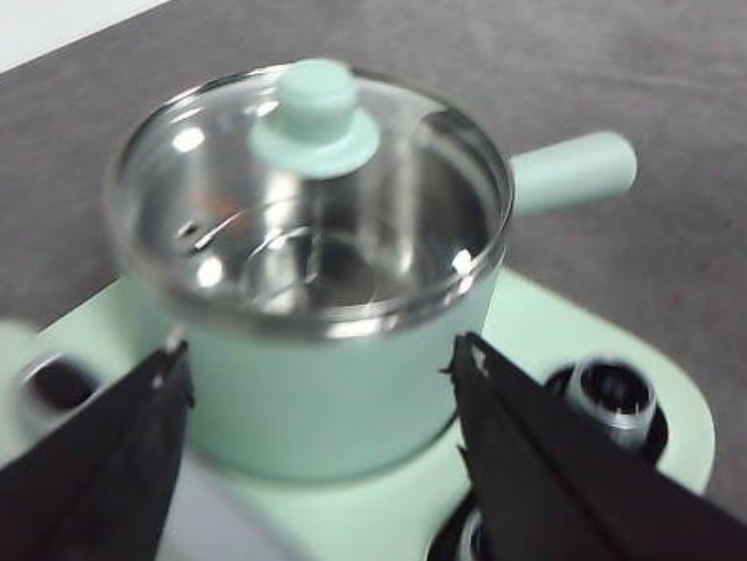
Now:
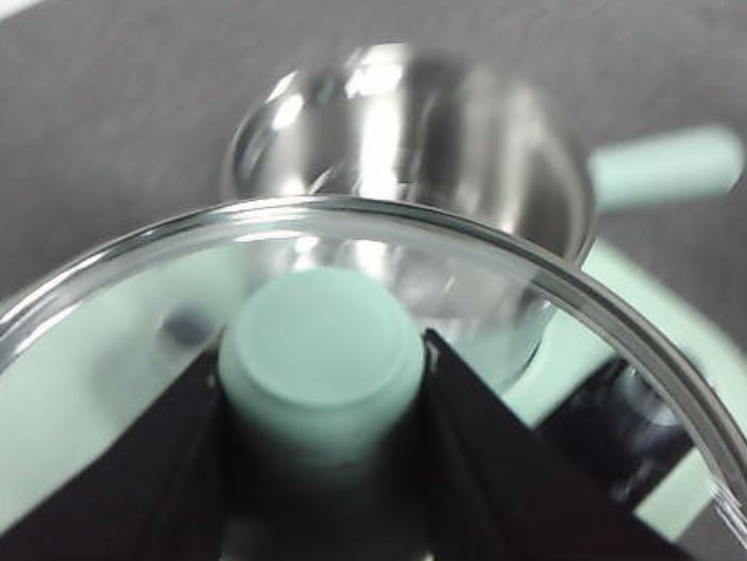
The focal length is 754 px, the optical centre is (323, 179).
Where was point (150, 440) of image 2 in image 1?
on the gripper
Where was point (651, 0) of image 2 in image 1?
[521, 72]
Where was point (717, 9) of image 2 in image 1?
[582, 75]
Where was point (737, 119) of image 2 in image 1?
hidden
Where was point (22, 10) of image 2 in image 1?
out of view
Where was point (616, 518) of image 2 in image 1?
on the gripper
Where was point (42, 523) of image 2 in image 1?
on the gripper
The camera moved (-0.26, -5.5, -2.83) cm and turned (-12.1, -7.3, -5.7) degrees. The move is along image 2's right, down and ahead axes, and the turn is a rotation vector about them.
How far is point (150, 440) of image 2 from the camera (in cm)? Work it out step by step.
Match in image 1: it moves with the camera, so can't triangulate
Depth by eye ≈ 8.8 cm
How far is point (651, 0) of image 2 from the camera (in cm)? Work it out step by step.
Match in image 1: (521, 72)
Lens distortion: small
Corrected for the turn = (521, 72) rotated by (12.1, 7.3, 5.7) degrees = (661, -79)
Parallax in y = -79 - 0 = -79 px
Pixels from centre = -79 - 179 = -258 px
Depth = (focal length * move down - pixels from centre * move ahead) / parallax = (754 * (-5.5) - (-258) * (-2.83)) / (-79) = (-4147 - 730.14) / (-79) = -4877.14 / (-79) = 61.7 cm
